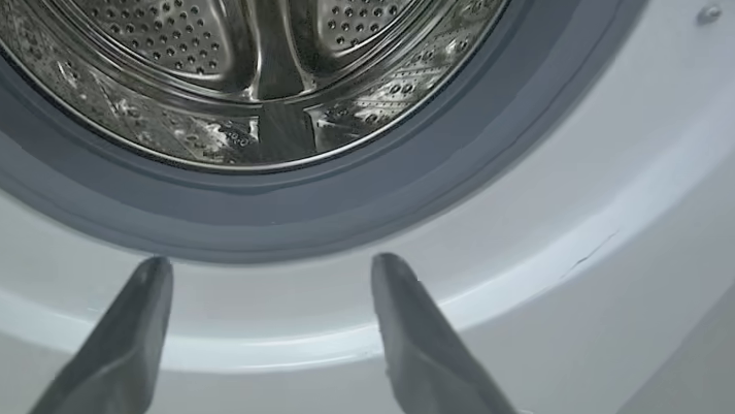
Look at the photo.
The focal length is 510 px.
Operator: Is the spot at pixel (155, 200) more distant from the camera than 0.35 m? Yes or no?
Robot: no
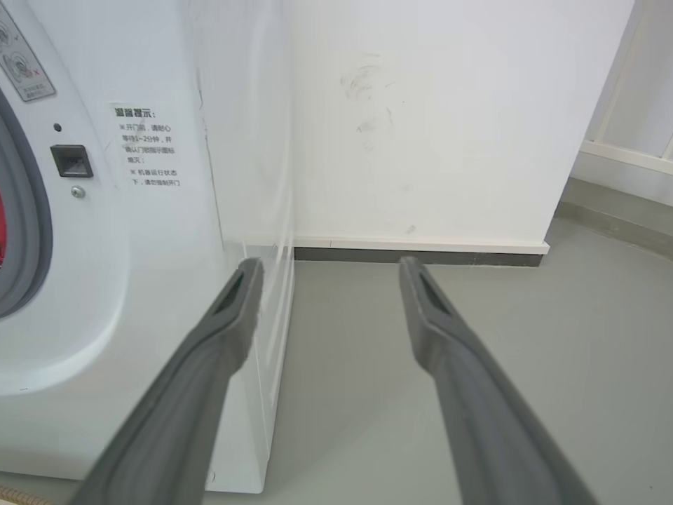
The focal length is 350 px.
Operator: Is the spot at pixel (422, 332) more distant from the camera than 0.04 m? Yes or no?
Robot: yes
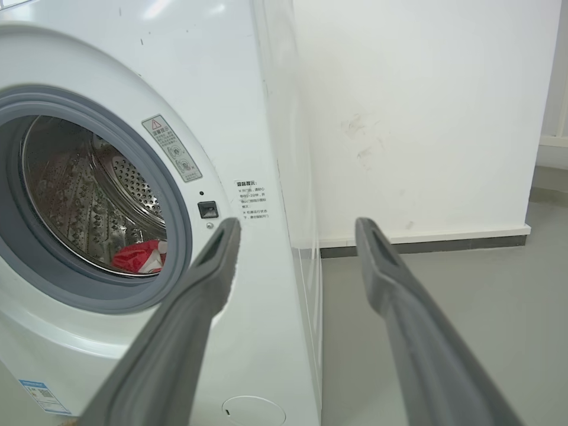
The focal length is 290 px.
Operator: Is the spot at pixel (547, 164) more distant from the camera than 0.6 m? Yes or no?
Robot: yes
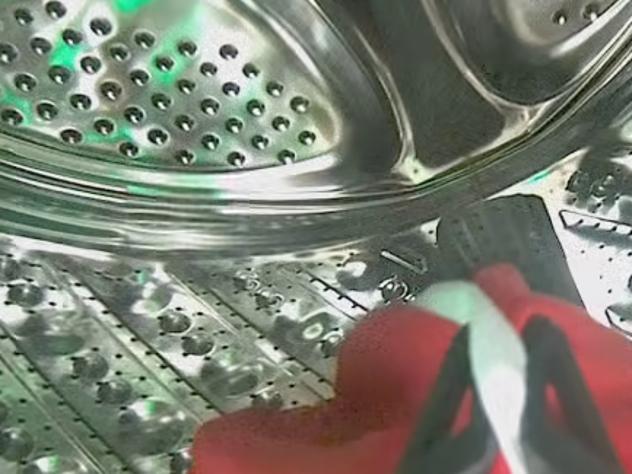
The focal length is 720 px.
Operator: Is the spot at pixel (483, 31) more distant from the camera than 0.2 m? Yes or no?
Robot: yes
